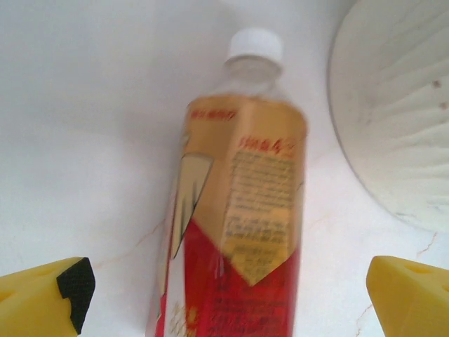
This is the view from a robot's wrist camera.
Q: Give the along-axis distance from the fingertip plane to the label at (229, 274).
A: I'd say 0.008 metres.
